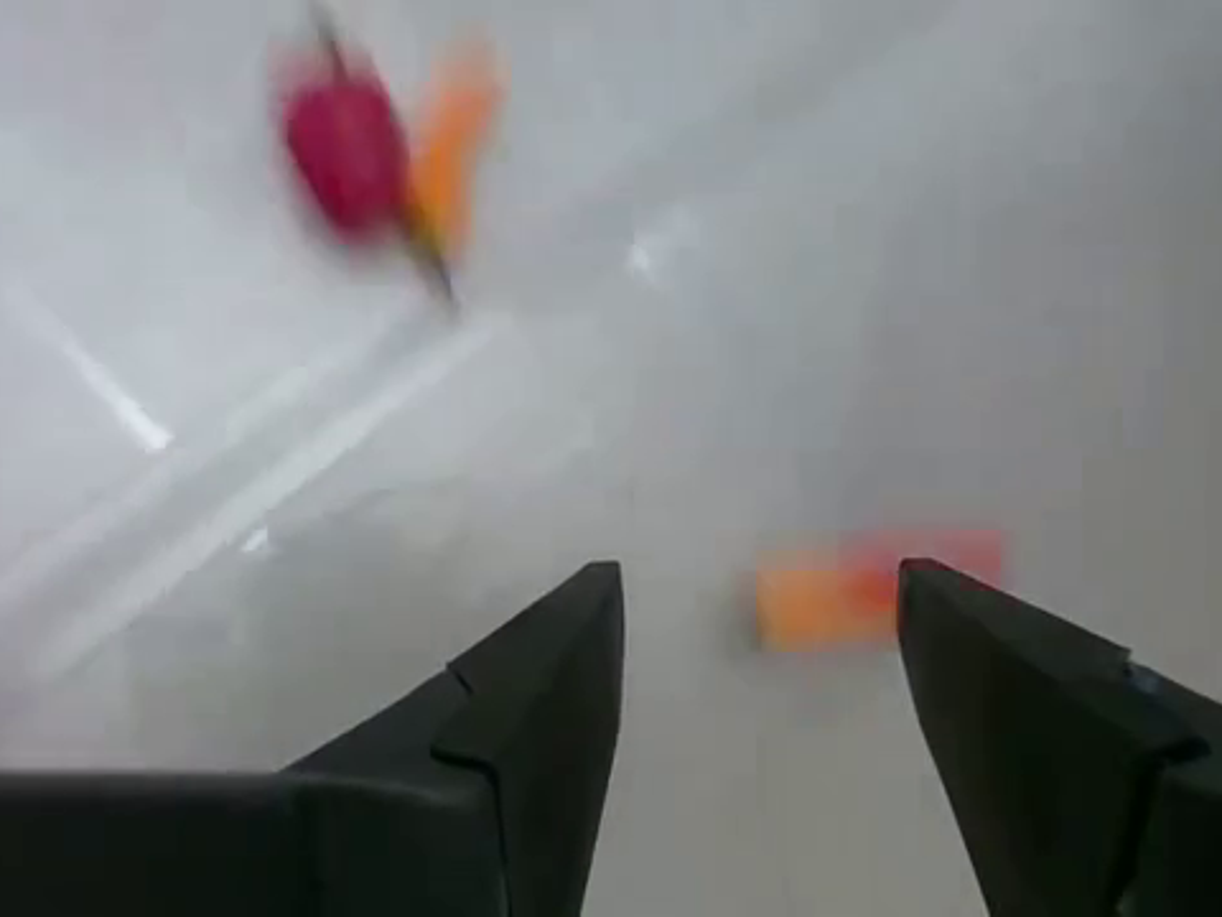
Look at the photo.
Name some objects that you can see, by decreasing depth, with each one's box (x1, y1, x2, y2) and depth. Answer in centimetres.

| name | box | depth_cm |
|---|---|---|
| orange carrot | [402, 43, 502, 260] | 19.5 |
| dark red beet | [283, 66, 407, 237] | 17.5 |

